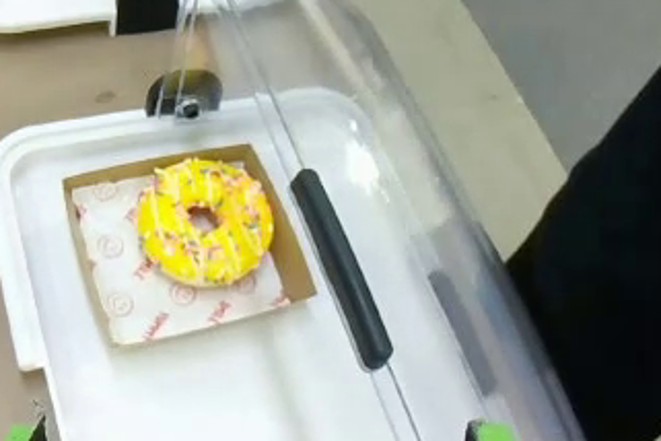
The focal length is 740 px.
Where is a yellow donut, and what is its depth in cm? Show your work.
Pixel: (196, 258)
Edge pixels: (136, 222), (272, 222)
Span in the image = 272 - 136 = 136 px
Actual span ≈ 9.3 cm
Depth = focal length * actual span / span in the image = 740 * 9.3 / 136 = 50.6 cm
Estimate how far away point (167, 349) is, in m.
0.483
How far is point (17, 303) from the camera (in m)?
0.453
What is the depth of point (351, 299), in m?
0.305
